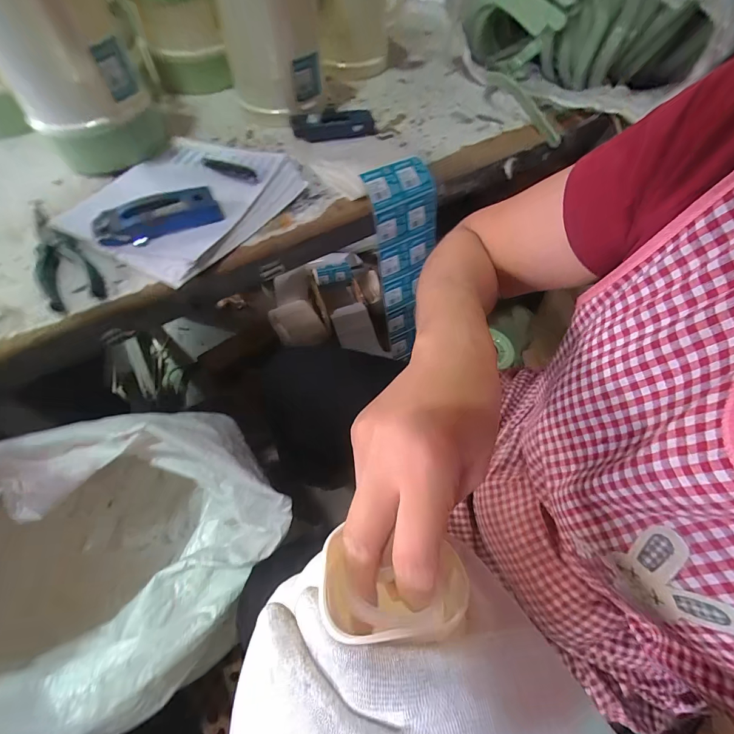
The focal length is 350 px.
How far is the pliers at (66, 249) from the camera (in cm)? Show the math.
Opposite edges: (35, 201), (104, 299)
True size across the view ≈ 14.1 cm
Size in the image = √((104 − 35)² + (299 − 201)²) = 120 px
Depth = focal length × true size ÷ size in the image = 350 × 14.1 ÷ 120 = 41.1 cm
